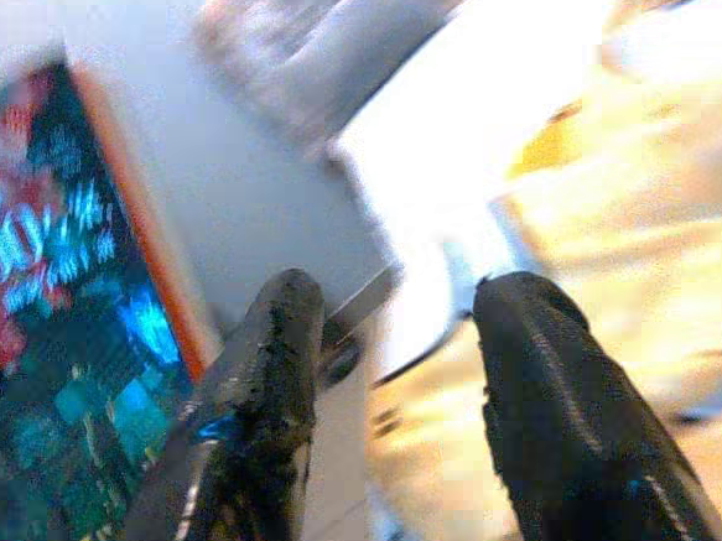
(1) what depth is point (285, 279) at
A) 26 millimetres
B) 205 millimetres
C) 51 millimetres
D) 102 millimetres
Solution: D) 102 millimetres
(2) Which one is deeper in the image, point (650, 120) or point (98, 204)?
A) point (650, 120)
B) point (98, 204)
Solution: A) point (650, 120)
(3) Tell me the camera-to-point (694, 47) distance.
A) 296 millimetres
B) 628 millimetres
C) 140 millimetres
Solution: A) 296 millimetres
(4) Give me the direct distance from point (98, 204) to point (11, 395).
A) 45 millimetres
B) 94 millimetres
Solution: B) 94 millimetres
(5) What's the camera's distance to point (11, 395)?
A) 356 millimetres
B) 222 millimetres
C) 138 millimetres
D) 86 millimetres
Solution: B) 222 millimetres
